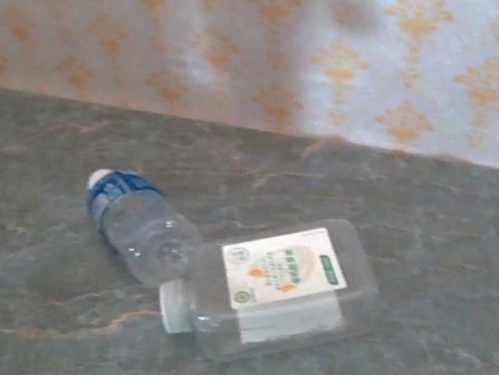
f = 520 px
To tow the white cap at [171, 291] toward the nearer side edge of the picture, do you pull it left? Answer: Yes
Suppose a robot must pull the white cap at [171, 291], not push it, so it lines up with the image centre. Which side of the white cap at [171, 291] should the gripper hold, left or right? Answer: Right
